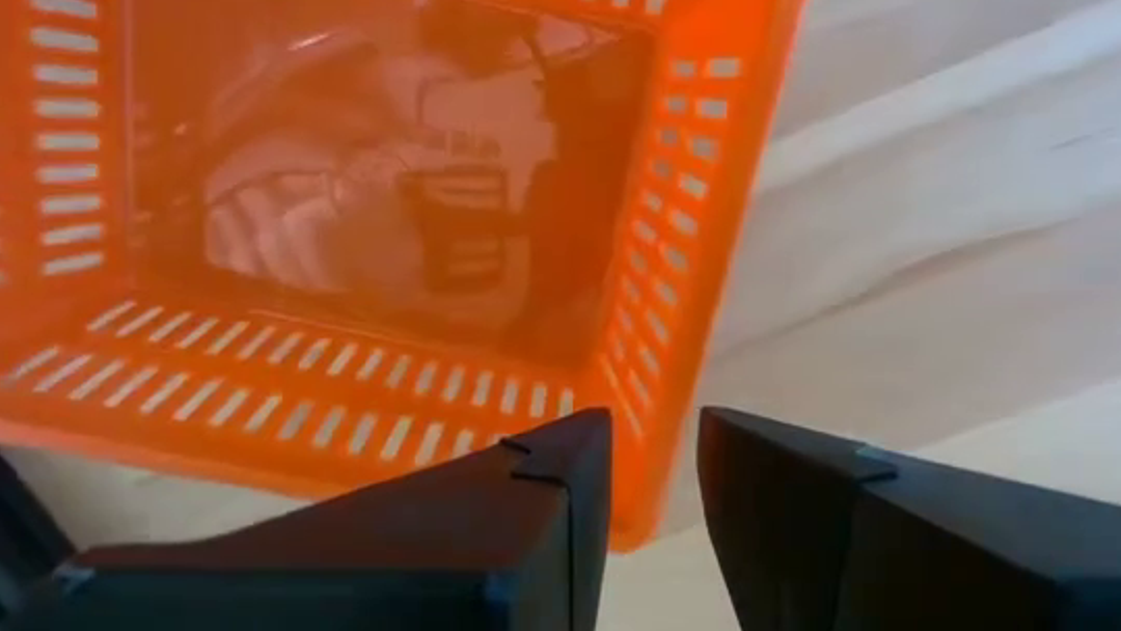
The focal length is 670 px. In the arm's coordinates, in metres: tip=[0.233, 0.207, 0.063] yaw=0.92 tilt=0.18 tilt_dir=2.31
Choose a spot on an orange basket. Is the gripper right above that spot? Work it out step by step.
Orange basket: pixel (333, 183)
Going straight down, the gripper lands at: (635, 401)
Gap right in the image ~ -0.071 m
Gap up in the image ~ 0.045 m
Image right, in the arm's axes = (cos(yaw), sin(yaw)) = (cos(0.92), sin(0.92)) = (0.606, 0.796)
Image up, in the arm's axes = (-sin(yaw), cos(yaw)) = (-0.796, 0.606)
Move = gap right * image right + gap up * image up = -0.071 * (0.606, 0.796) + 0.045 * (-0.796, 0.606) = (-0.079, -0.029) m
Goal = tip + move = (0.233, 0.207) + (-0.079, -0.029) = (0.154, 0.178) m
Length of the move = sqrt((-0.079)**2 + (-0.029)**2) = 0.084 m
Lined up (within 0.02 m)? 0.084 >= 0.02, so no
